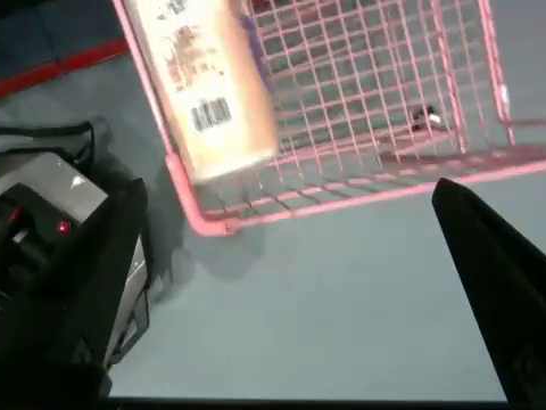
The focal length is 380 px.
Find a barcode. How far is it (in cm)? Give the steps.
Location: (209, 115)
Edges: (194, 118), (228, 105)
Apparent size = sqrt((228 - 194)**2 + (118 - 105)**2) = 36 px
True size ~ 2.8 cm
Distance from the camera = focal length * true size / apparent size = 380 * 2.8 / 36 = 29.6 cm
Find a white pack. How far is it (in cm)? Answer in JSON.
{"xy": [201, 68], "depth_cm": 27.5}
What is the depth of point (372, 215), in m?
1.061
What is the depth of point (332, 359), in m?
1.204
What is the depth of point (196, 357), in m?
1.193
